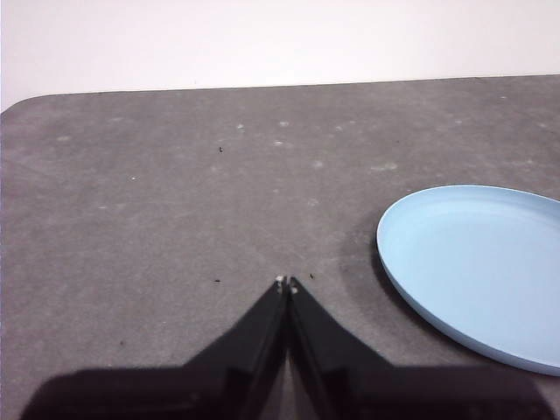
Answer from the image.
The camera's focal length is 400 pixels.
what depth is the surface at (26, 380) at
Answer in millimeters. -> From the look of it, the surface at (26, 380) is 232 millimeters from the camera.
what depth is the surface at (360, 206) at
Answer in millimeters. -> From the look of it, the surface at (360, 206) is 393 millimeters from the camera.
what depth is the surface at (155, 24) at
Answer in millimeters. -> From the look of it, the surface at (155, 24) is 669 millimeters from the camera.
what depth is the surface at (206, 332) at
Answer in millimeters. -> From the look of it, the surface at (206, 332) is 261 millimeters from the camera.
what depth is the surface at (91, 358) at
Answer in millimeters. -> From the look of it, the surface at (91, 358) is 245 millimeters from the camera.
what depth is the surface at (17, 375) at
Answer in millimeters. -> From the look of it, the surface at (17, 375) is 234 millimeters from the camera.
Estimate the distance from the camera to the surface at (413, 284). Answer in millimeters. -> The distance from the camera to the surface at (413, 284) is 294 millimeters.
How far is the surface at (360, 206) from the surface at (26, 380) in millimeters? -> The surface at (360, 206) and the surface at (26, 380) are 295 millimeters apart.
